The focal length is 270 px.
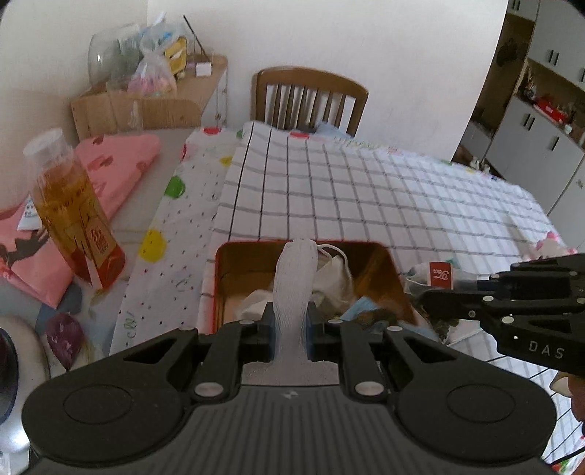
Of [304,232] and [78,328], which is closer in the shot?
[78,328]

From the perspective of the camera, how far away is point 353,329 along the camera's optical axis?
0.10m

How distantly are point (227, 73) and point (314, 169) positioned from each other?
834 mm

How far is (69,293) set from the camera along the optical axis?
0.26 meters

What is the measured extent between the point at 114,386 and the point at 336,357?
7.7 cm

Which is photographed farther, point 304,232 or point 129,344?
point 304,232

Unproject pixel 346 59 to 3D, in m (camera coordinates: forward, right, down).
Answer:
(0.970, 0.242, -0.792)

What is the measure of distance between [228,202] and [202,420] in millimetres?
355

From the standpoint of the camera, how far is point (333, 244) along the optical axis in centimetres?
28.6

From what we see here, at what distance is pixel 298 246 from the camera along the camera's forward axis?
167 millimetres

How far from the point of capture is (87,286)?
0.879ft

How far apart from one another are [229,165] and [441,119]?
4.210 ft

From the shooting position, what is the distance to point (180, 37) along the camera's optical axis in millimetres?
671

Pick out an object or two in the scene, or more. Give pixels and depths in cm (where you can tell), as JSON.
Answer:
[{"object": "white mesh pouch", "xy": [294, 289]}, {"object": "red tin box", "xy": [218, 278], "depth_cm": 24.6}, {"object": "wooden chair", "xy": [311, 99], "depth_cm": 105.8}, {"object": "checked cloth", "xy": [366, 197], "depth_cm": 44.7}]

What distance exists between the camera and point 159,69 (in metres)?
0.52

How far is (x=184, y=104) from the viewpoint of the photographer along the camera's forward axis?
20.27 inches

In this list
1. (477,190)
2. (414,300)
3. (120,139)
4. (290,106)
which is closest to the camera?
(414,300)

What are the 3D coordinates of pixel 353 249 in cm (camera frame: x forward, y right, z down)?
(29.5, 6.9, 0.7)
